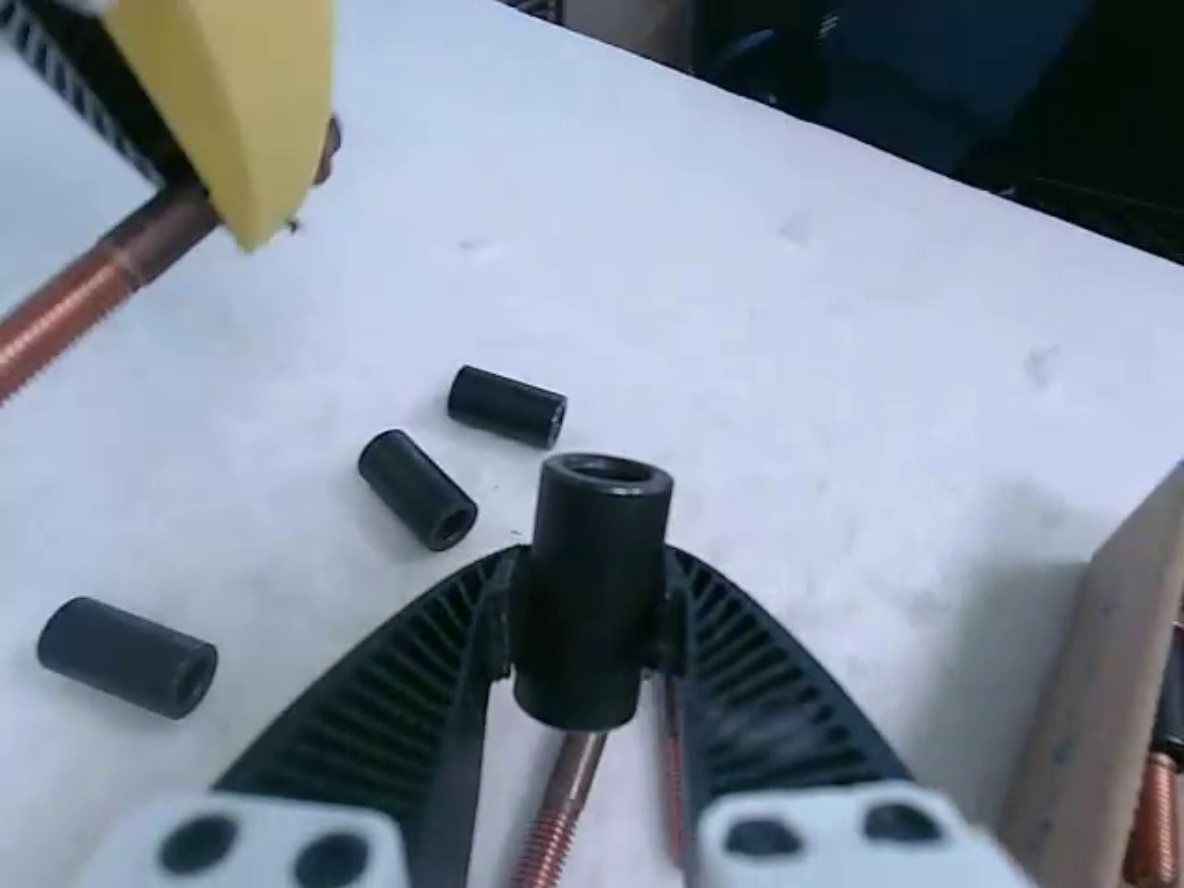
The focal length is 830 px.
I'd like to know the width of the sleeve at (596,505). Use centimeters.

That'd be about 2.3 cm.

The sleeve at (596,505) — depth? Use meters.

Roughly 0.116 m from the viewpoint.

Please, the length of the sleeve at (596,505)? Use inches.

Maybe 1.6 in.

